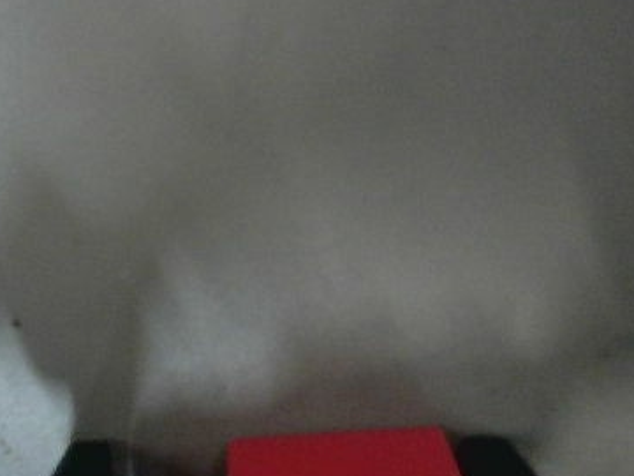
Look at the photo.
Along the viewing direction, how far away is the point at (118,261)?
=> Roughly 127 mm.
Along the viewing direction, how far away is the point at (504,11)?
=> Roughly 115 mm.
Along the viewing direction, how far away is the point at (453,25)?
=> Roughly 115 mm.
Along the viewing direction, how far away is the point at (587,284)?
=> Roughly 138 mm.
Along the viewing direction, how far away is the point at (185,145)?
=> Roughly 119 mm.
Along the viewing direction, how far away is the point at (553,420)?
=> Roughly 151 mm.
